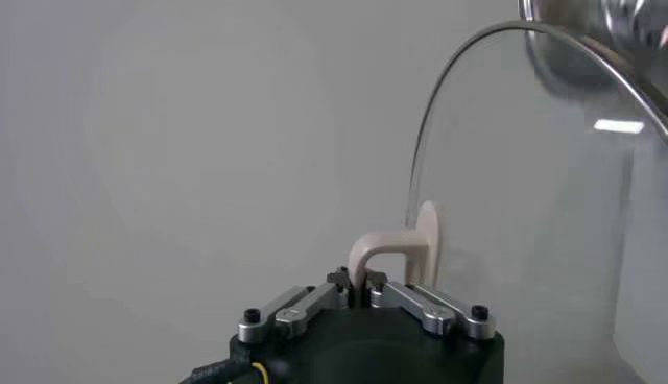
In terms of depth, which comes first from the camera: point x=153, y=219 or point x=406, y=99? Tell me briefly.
Point x=406, y=99.
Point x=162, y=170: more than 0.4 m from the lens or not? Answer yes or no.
Yes
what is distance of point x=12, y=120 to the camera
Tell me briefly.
Close to 0.653 m.
